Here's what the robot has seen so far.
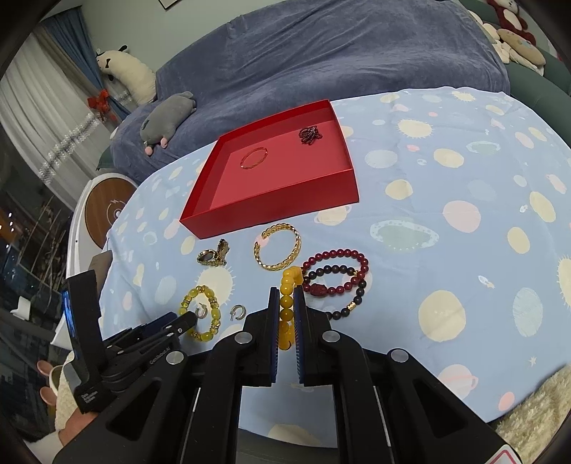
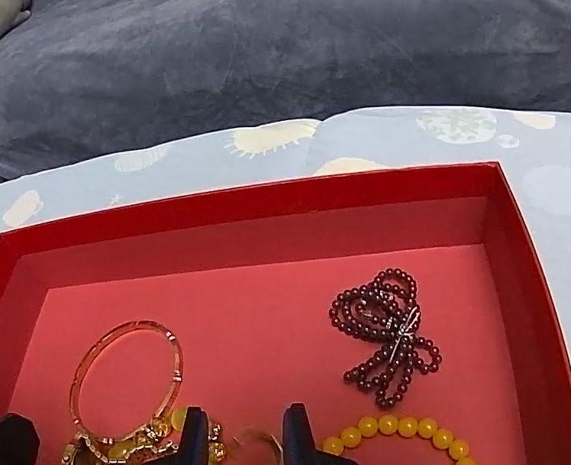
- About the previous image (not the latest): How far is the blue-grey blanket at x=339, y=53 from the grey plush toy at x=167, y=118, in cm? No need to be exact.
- 100 centimeters
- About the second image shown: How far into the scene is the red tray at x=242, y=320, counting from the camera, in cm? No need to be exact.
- 21 centimeters
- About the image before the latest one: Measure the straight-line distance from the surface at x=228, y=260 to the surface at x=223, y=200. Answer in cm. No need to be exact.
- 13 centimeters
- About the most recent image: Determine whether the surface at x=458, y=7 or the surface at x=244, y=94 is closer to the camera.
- The surface at x=458, y=7
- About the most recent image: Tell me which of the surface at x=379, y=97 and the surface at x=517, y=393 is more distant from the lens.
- The surface at x=379, y=97
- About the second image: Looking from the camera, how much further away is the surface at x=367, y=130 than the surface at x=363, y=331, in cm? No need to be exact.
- 10 centimeters
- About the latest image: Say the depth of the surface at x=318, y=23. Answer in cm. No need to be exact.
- 63 centimeters
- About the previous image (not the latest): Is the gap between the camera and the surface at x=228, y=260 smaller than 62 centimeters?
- Yep
